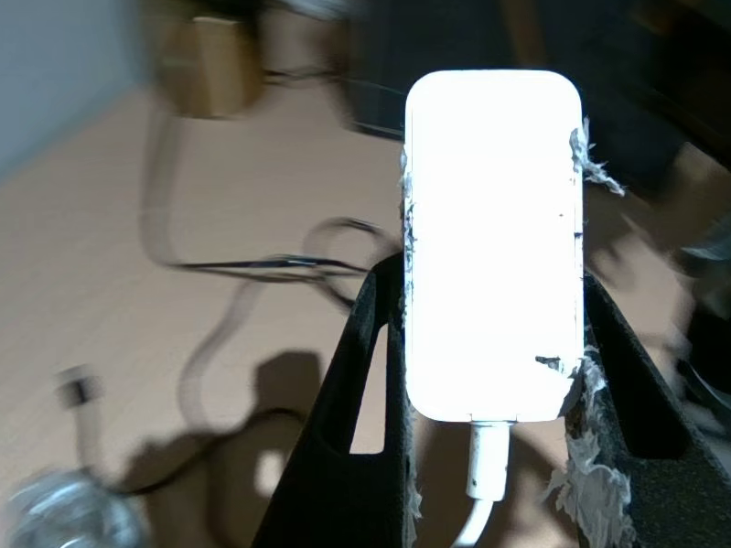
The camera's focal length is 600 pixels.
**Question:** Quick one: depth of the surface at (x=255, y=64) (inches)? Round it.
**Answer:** 25 in.

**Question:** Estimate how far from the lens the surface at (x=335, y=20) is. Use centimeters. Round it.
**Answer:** 76 cm.

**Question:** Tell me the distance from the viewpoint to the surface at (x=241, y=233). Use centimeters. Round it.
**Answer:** 55 cm.

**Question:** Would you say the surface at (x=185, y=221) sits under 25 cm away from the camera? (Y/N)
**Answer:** N.

